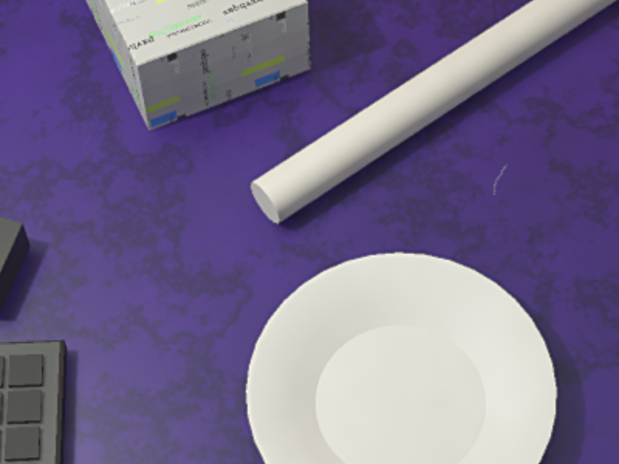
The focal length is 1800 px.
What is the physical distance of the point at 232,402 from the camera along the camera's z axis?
0.889 metres

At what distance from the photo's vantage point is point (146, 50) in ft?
3.003

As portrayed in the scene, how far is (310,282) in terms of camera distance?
0.899 meters

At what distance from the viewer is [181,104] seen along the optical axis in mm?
958

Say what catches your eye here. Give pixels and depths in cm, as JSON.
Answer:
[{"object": "hammer", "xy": [536, 25], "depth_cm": 96.5}, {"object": "plate", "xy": [401, 395], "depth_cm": 88.4}]

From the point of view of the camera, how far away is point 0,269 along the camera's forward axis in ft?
2.951

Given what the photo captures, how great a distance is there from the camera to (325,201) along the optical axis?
94.3 centimetres

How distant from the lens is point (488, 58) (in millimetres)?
956
